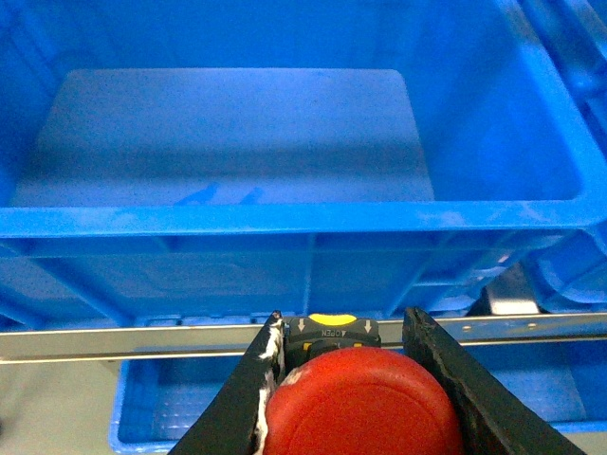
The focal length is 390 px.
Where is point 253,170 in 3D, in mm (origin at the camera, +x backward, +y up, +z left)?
(-396, 71, 59)

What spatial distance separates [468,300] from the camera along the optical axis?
0.276 m

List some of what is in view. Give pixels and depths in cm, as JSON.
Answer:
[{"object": "red button", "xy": [360, 407], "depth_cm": 6.6}, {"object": "blue box", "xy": [284, 222], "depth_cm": 16.3}]

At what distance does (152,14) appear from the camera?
0.396 m

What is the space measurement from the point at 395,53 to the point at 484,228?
35.0 cm

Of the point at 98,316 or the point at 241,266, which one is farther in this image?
the point at 98,316

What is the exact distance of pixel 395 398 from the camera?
0.066 m

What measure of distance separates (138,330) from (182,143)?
0.216 m

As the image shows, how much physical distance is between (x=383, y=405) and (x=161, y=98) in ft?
1.483

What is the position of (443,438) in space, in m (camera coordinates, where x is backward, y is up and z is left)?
(-0.065, -0.034, -0.022)

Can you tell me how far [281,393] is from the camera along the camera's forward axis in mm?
67

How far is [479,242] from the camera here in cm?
18.6

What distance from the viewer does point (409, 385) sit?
0.223 feet

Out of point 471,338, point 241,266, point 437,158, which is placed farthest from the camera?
point 437,158

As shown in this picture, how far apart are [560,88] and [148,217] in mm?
236

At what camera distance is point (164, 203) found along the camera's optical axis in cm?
37.4

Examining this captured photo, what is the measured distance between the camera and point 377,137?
16.52 inches

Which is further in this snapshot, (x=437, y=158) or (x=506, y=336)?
(x=437, y=158)
